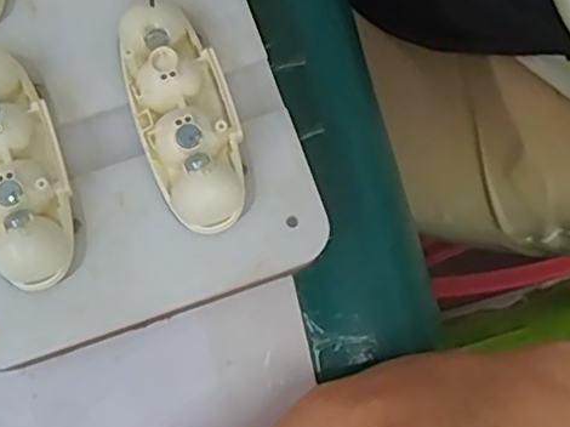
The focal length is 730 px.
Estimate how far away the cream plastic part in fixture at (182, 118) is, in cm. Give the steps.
Endpoints: (145, 4), (218, 233)
Actual size ≈ 6.3 cm
Apparent size = √((218 − 145)² + (233 − 4)²) = 240 px
Distance from the camera = focal length × actual size ÷ apparent size = 730 × 6.3 ÷ 240 = 19.2 cm
